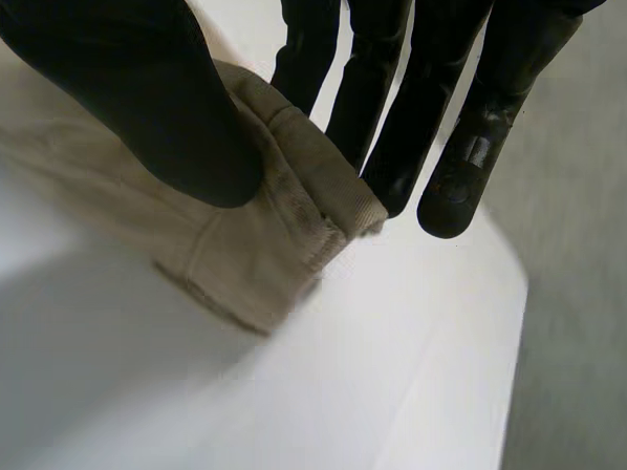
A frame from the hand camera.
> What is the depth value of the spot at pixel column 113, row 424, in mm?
222 millimetres
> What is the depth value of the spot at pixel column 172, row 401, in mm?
245 millimetres
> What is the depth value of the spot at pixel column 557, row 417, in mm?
752 millimetres
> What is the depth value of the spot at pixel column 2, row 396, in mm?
195 millimetres
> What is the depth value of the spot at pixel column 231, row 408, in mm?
270 millimetres
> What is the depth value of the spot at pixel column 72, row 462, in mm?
206 millimetres
